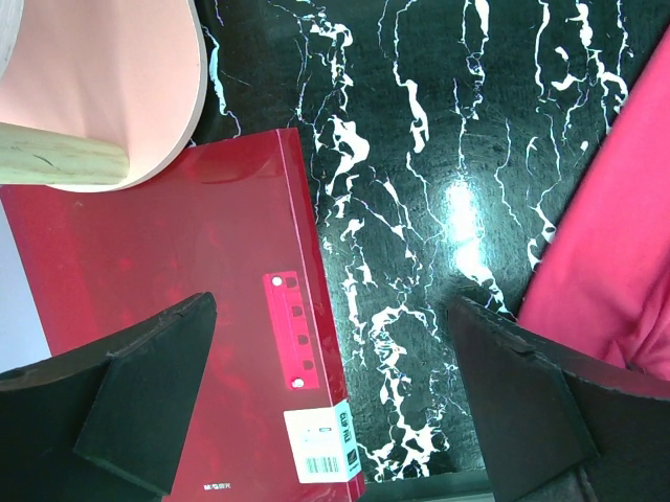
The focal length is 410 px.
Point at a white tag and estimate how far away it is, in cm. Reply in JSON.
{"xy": [321, 436], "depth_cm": 33.8}
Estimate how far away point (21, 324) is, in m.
0.344
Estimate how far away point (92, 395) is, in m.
0.075
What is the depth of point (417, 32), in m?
0.292
